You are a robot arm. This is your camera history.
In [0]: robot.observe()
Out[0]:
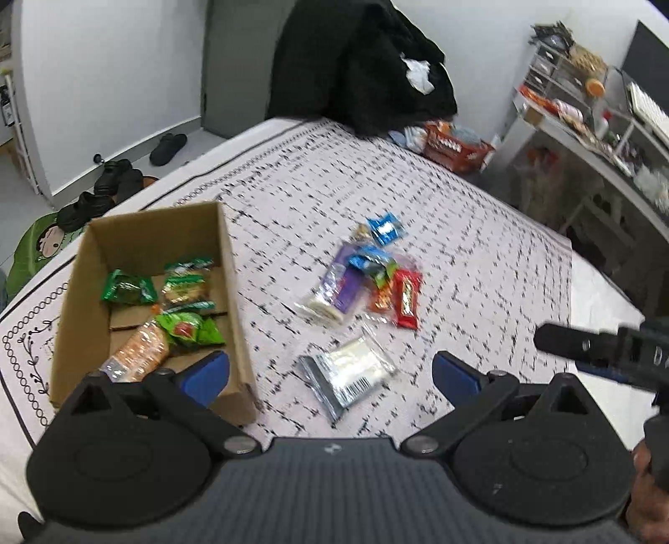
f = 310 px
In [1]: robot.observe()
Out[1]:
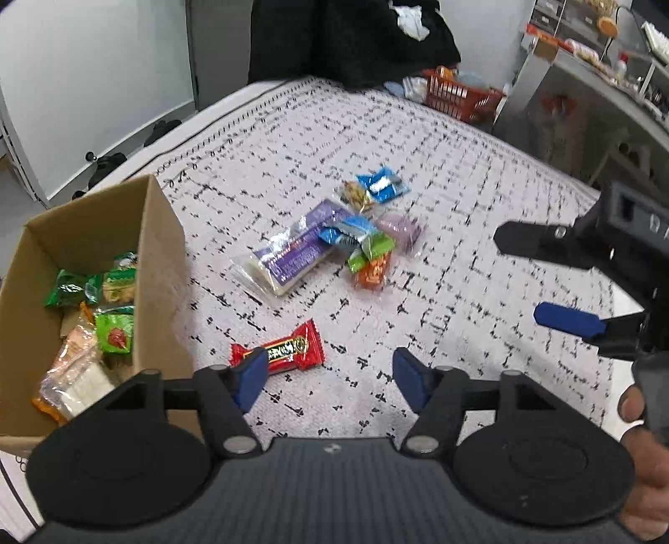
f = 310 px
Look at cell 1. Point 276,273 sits 241 mm from the camera.
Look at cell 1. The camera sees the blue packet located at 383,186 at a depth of 315 mm.
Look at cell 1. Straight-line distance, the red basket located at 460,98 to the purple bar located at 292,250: 464 mm.
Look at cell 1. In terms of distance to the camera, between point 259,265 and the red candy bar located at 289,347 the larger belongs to point 259,265.
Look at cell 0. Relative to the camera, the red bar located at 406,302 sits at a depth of 329 mm.
